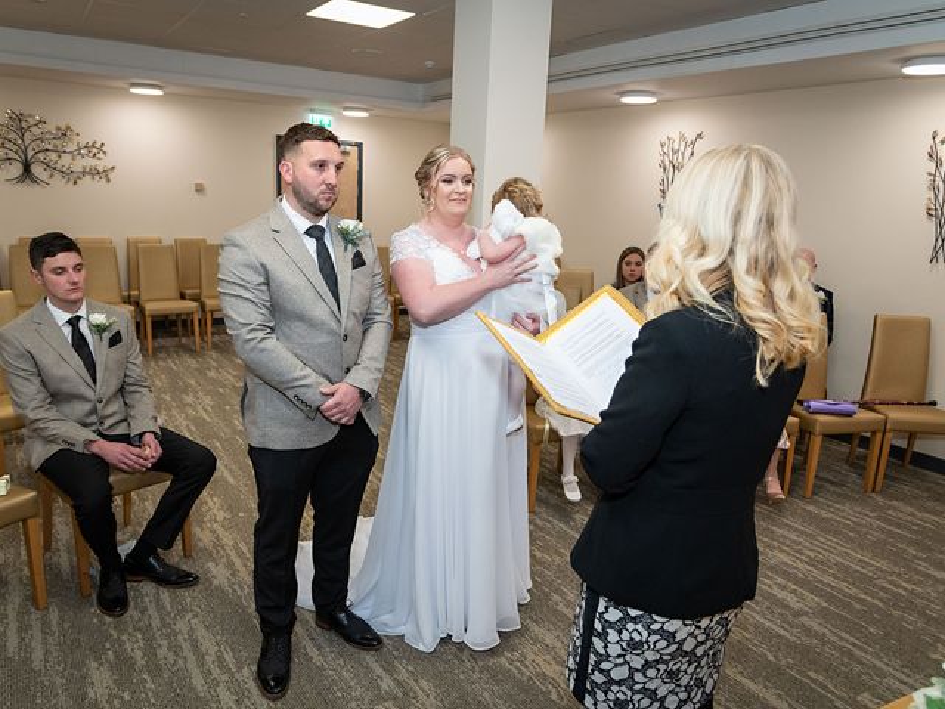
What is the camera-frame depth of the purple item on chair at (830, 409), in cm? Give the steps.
Edge pixels: (801, 405), (858, 409)
Actual span across the view ≈ 35.7 cm
Span in pixels = sqrt((858 - 801)^2 + (409 - 405)^2) = 57 px
Focal length ≈ 750 px
Depth = focal length * actual span / span in pixels = 750 * 35.7 / 57 = 469.7 cm
